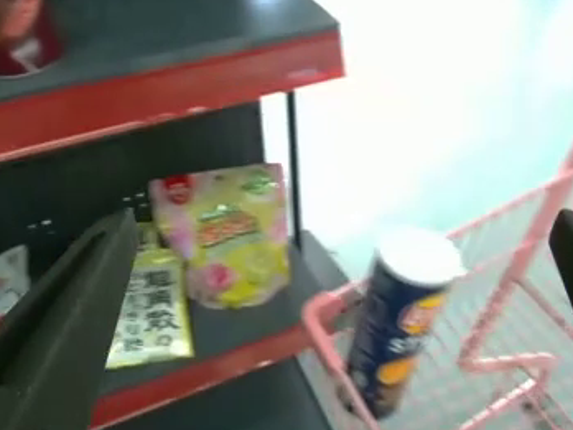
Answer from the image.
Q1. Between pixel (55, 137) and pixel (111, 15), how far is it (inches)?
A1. That's roughly 5.9 inches.

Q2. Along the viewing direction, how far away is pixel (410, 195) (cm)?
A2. It's 174.6 centimeters away.

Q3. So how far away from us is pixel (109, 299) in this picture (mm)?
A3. It's 107 millimeters away.

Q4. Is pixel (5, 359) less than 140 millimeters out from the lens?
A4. Yep.

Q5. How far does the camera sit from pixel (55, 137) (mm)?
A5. I'd say 426 millimeters.

